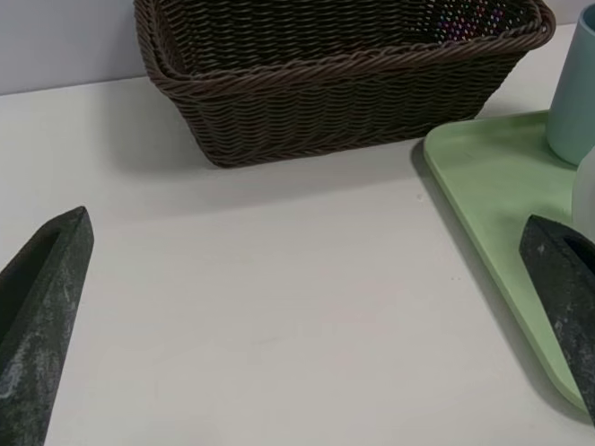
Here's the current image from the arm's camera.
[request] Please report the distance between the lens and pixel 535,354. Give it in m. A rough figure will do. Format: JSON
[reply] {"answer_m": 0.34}
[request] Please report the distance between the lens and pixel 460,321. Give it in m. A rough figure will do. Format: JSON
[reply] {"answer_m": 0.36}
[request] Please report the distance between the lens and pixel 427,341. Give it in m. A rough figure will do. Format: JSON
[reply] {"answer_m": 0.35}
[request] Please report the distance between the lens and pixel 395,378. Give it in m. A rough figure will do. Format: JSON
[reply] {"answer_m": 0.33}
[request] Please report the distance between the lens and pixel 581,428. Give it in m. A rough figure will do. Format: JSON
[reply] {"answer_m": 0.31}
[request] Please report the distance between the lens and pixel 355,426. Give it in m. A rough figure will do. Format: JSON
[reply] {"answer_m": 0.31}
